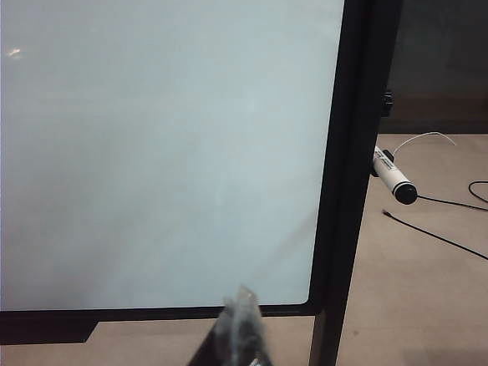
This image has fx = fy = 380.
Would a 500 millimetres advance of the TCP along its approach vector fall short of the whiteboard at x=167, y=132?

nope

What's the lateral misalignment of the whiteboard at x=167, y=132 relative to the jaws? A rough figure will do.

left 77 millimetres

Along the line the hand is pointing, how far ahead of the fingertips does the white cylinder at x=393, y=177 lie? A rough figure will do.

170 millimetres

how far left or right do the fingers have to go to be in line with the white cylinder at x=393, y=177
A rough figure will do.

right 94 millimetres

